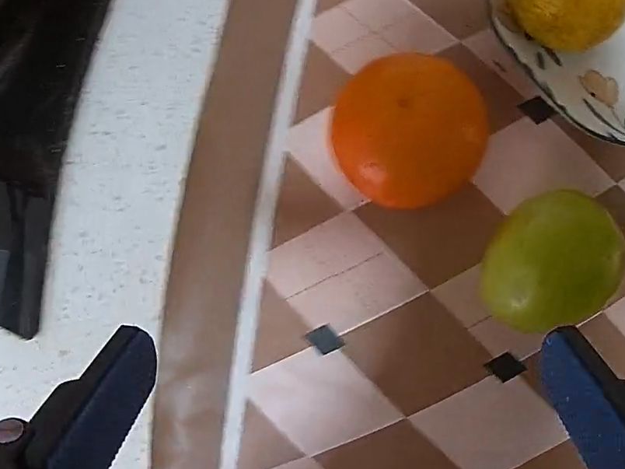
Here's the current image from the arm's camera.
the dark orange near x=409, y=131_width (cm) = 6.0
the green apple near x=556, y=260 observed depth (cm) = 15.3
the dark orange near x=409, y=131 depth (cm) = 16.7
